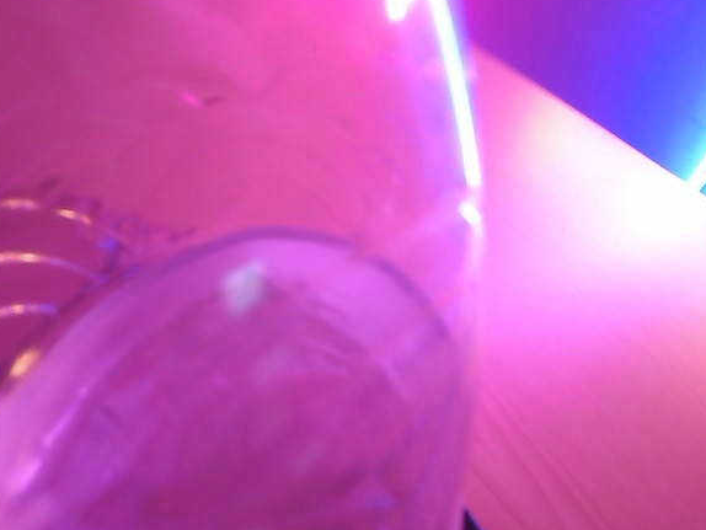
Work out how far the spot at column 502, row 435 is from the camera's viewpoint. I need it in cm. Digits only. 29.6
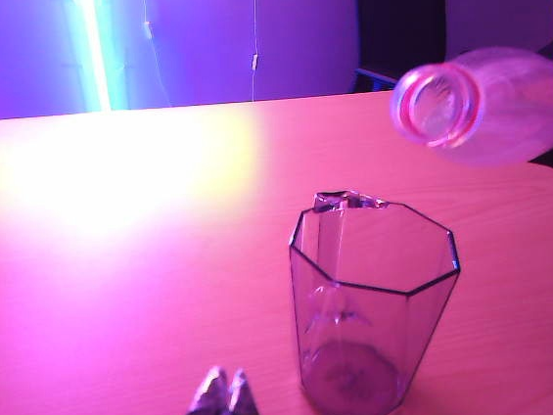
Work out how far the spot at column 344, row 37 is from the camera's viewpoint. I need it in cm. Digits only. 196.4
